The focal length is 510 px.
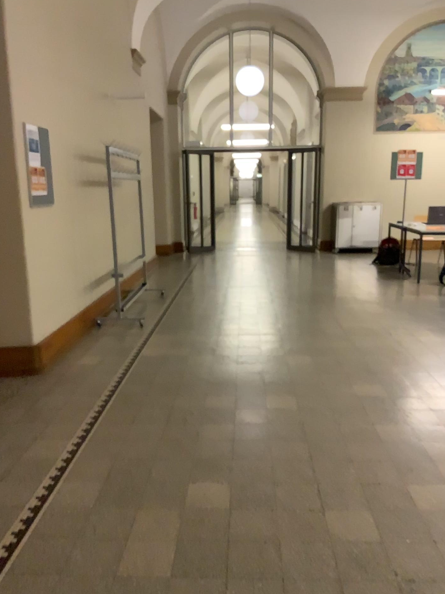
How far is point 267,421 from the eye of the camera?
9.86ft

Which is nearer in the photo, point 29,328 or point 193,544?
point 193,544

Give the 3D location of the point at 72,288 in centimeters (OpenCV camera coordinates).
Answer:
(-135, -8, 458)

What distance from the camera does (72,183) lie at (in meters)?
4.53

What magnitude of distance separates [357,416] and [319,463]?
61 centimetres

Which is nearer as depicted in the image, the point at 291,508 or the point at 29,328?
the point at 291,508

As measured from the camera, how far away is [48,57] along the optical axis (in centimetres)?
400

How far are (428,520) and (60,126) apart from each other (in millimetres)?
3860

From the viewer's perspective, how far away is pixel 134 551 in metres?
1.94

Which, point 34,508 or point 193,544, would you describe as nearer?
point 193,544

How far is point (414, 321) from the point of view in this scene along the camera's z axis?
4970 mm

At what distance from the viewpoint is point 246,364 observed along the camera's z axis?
3.97 metres

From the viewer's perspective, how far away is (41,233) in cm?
393

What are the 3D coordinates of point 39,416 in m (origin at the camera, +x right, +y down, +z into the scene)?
(-1.12, 0.73, 3.12)

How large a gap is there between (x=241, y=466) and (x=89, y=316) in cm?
284

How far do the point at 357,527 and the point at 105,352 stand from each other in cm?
273

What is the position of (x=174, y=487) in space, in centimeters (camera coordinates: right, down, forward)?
(-22, 88, 236)

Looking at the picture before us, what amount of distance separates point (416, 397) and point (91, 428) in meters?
2.04

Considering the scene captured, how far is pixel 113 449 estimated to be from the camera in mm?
2699

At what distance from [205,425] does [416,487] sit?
3.84ft

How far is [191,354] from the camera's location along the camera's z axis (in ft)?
13.7

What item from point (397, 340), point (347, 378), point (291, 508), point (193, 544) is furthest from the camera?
point (397, 340)

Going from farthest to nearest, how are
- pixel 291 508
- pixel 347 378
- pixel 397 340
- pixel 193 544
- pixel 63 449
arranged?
pixel 397 340
pixel 347 378
pixel 63 449
pixel 291 508
pixel 193 544
